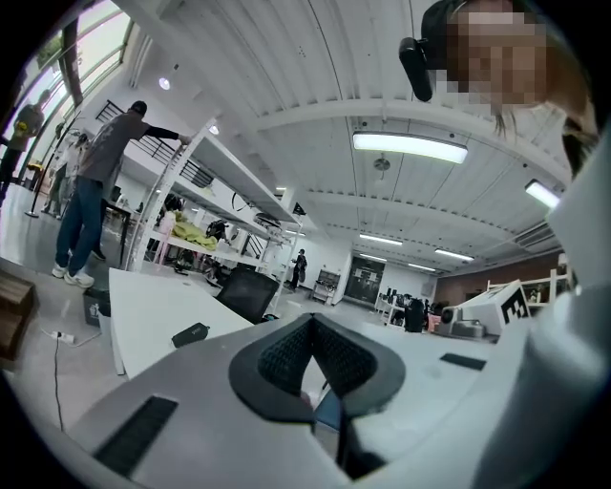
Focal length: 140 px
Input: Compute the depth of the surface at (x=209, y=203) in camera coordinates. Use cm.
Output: 127.9 centimeters
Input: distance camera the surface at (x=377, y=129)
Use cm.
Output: 136.7 centimeters
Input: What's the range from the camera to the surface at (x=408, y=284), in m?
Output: 4.441 meters
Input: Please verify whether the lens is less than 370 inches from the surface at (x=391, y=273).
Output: yep
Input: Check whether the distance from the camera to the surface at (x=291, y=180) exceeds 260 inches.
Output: nope
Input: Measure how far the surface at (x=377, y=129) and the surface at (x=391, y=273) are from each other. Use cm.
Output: 465.6 centimeters
